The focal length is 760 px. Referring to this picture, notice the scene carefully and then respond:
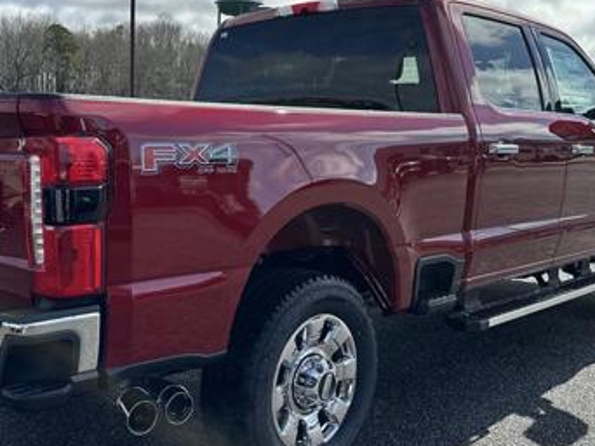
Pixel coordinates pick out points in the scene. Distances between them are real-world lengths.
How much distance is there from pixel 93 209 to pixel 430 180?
72.4 inches

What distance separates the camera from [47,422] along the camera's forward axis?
12.1 ft

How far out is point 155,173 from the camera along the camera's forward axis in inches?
93.0

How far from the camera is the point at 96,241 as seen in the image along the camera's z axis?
87.8 inches

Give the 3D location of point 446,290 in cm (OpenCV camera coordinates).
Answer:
(73, 33, 384)

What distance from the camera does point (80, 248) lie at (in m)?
2.20

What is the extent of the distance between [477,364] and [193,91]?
247 centimetres

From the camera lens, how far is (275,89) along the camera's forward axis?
4.32 meters

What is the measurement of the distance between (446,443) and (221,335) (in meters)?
1.56

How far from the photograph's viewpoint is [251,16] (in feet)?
14.8

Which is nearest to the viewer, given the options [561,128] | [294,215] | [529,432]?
[294,215]

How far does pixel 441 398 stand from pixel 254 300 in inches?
69.6

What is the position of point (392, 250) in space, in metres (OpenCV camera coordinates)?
(0.41, 0.12, 3.41)

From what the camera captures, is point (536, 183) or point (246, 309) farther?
point (536, 183)

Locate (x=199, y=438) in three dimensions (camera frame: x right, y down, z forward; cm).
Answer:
(-47, 103, 357)

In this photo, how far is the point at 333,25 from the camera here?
4161 mm

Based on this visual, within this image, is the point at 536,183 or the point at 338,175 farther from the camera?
the point at 536,183

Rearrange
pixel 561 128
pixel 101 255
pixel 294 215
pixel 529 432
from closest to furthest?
pixel 101 255 → pixel 294 215 → pixel 529 432 → pixel 561 128

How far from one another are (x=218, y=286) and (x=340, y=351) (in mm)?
879

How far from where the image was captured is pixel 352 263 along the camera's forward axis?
351 centimetres

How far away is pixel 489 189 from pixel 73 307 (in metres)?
2.47

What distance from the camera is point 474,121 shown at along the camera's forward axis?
3879mm

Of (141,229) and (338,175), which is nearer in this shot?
(141,229)
